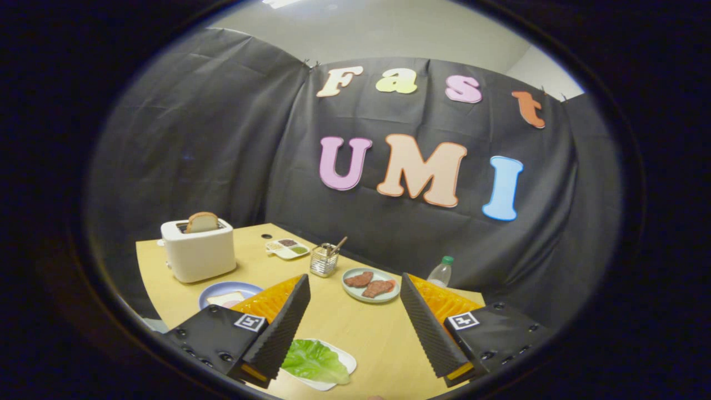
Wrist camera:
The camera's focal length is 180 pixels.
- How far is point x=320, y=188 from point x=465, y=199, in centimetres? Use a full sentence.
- Taking depth into account, point x=320, y=188 and point x=465, y=199 are 71.7 centimetres apart.
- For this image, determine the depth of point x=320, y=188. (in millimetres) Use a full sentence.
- The depth of point x=320, y=188 is 959 millimetres.
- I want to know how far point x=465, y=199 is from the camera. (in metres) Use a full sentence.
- From the viewpoint of this photo, point x=465, y=199 is 0.652 metres away.
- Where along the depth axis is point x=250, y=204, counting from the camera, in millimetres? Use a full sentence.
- From the viewpoint of this photo, point x=250, y=204 is 968 millimetres away.
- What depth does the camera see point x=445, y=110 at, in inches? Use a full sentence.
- The range from the camera to point x=445, y=110 is 25.9 inches.
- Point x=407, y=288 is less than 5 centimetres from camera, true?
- no
